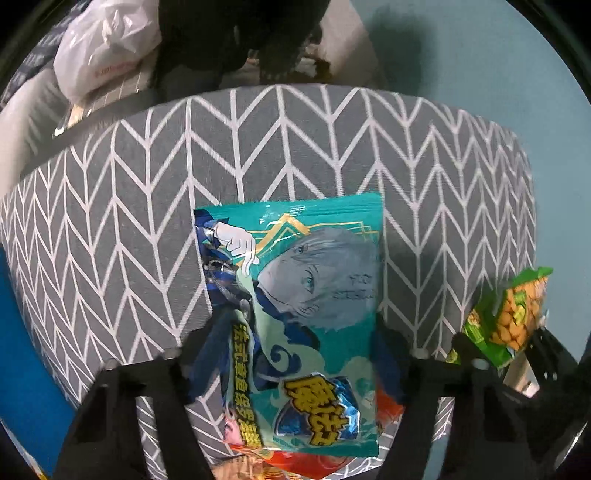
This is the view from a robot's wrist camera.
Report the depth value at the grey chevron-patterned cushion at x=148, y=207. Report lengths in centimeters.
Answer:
10.8 cm
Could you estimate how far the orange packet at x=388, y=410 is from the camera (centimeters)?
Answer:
9.0 cm
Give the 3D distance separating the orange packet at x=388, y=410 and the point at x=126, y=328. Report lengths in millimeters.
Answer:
166 mm
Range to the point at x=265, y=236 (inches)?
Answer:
4.3 in
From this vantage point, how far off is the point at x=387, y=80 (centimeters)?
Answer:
38.3 cm
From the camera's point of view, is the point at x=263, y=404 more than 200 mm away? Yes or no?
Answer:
No
